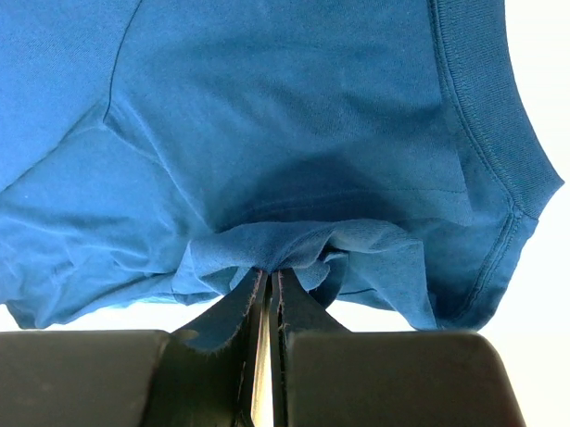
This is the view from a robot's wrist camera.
closer one (the spot at column 440, row 213, the spot at column 6, row 94): the spot at column 440, row 213
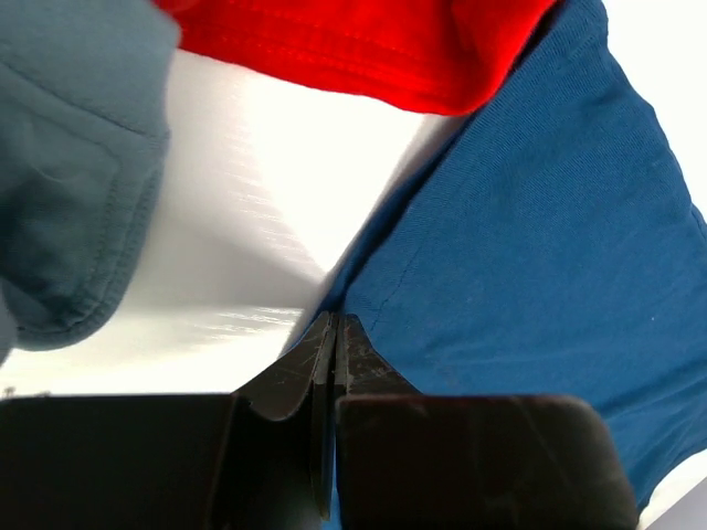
closer one (the spot at column 276, row 180, the spot at column 440, row 181): the spot at column 276, row 180
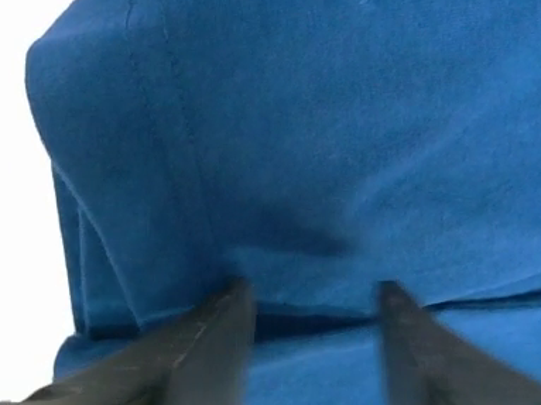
closer one (the spot at column 130, row 9, the spot at column 495, row 277): the spot at column 130, row 9
